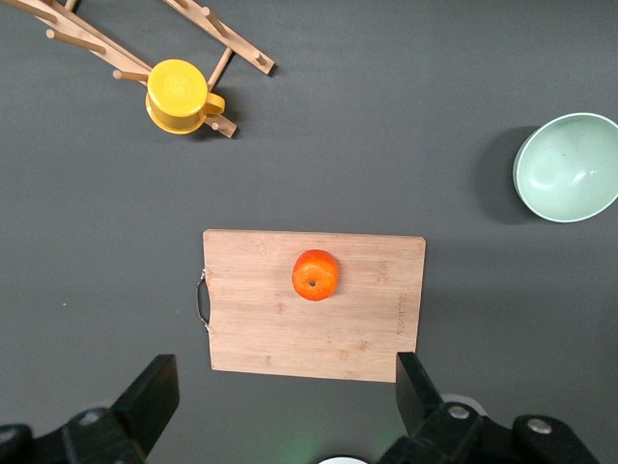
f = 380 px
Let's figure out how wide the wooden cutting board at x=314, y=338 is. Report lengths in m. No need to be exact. 0.32 meters
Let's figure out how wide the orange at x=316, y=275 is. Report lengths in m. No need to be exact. 0.07 meters
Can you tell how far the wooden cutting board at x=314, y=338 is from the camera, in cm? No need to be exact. 59 centimeters from the camera.
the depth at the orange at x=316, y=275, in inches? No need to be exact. 20 inches.
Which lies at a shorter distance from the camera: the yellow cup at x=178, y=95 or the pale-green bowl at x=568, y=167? Closer: the yellow cup
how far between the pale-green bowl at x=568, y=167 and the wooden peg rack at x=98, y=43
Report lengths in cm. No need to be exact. Around 64 centimeters.
